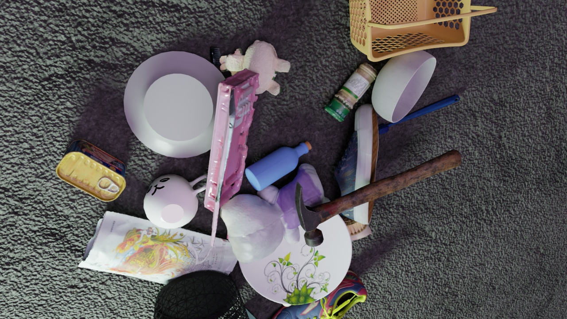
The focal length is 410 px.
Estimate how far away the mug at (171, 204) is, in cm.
69.9
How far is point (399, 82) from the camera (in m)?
0.692
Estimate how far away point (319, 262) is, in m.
0.838
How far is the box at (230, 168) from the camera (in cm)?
62.7
